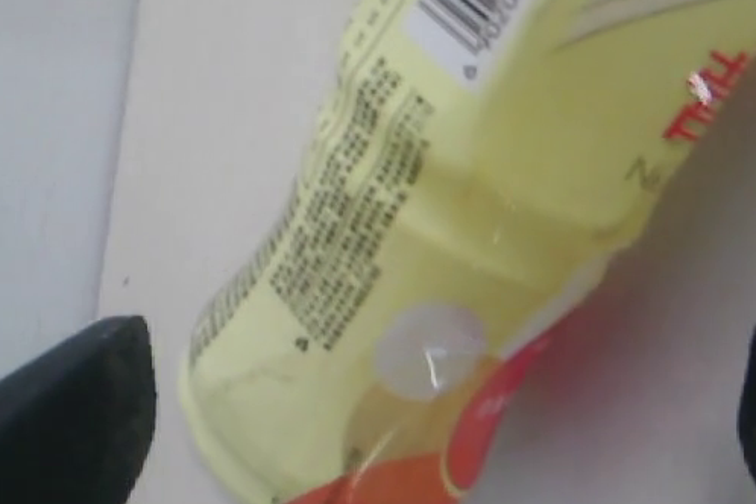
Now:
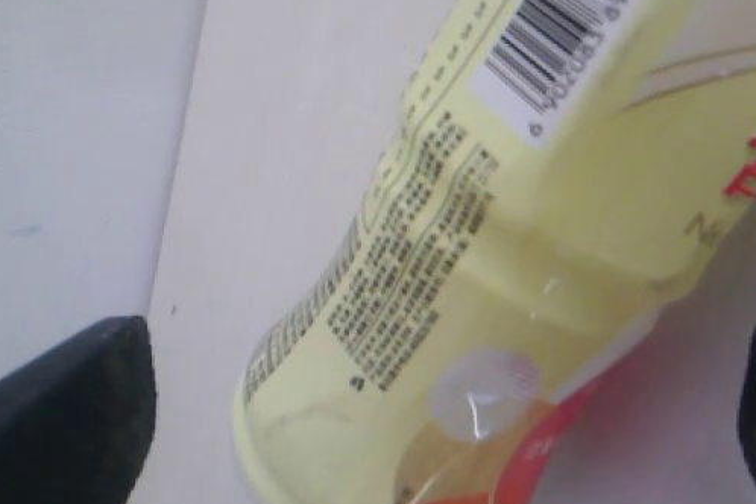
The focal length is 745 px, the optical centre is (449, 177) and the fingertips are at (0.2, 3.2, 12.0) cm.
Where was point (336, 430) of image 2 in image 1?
[281, 392]
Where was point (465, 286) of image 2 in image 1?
[406, 239]
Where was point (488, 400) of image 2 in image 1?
[438, 355]
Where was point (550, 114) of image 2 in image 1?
[484, 55]
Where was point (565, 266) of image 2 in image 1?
[506, 216]
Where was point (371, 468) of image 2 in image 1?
[318, 430]
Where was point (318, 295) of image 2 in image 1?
[260, 256]
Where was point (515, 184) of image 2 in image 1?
[451, 129]
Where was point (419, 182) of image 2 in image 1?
[356, 132]
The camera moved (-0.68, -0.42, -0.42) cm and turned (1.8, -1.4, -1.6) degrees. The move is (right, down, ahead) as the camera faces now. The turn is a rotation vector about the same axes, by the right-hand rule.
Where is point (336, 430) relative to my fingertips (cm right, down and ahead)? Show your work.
In image 1: (281, 392)
Lens distortion: small
With the camera's turn undone = (281, 392) rotated by (-1.8, 1.4, 1.6) degrees = (292, 412)
Parallax in x = 292 - 336 = -44 px
Pixels from centre = 292 - 449 = -157 px
Depth = (focal length · move right - pixels from centre · move ahead) / parallax = (745 · (-0.68) - (-157) · (-0.42)) / (-44) = (-506.6 - 65.94) / (-44) = -572.54 / (-44) = 13.0 cm
Right of the camera = (x - centre x) · depth / focal length = (336 - 449) · 13.0 / 745 = -2.0 cm
Down from the camera = (y - centre y) · depth / focal length = (430 - 177) · 13.0 / 745 = 4.4 cm
Offset = (right, down, depth) - fingertips = (-2.0, 4.4, 13.0) - (0.2, 3.2, 12.0) = (-2.2, 1.2, 1.0) cm
Would the fingertips close on that exact spot? maybe
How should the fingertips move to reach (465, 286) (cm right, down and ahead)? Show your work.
In image 1: (406, 239)
Lens distortion: small
With the camera's turn undone = (406, 239) rotated by (-1.8, 1.4, 1.6) degrees = (422, 262)
Parallax in x = 422 - 465 = -43 px
Pixels from centre = 422 - 449 = -27 px
Depth = (focal length · move right - pixels from centre · move ahead) / parallax = (745 · (-0.68) - (-27) · (-0.42)) / (-43) = (-506.6 - 11.34) / (-43) = -517.94 / (-43) = 12.0 cm
Right of the camera = (x - centre x) · depth / focal length = (465 - 449) · 12.0 / 745 = 0.3 cm
Down from the camera = (y - centre y) · depth / focal length = (286 - 177) · 12.0 / 745 = 1.8 cm
Offset = (right, down, depth) - fingertips = (0.3, 1.8, 12.0) - (0.2, 3.2, 12.0) = (0.1, -1.4, 0.0) cm
Would the fingertips close on that exact spot? maybe
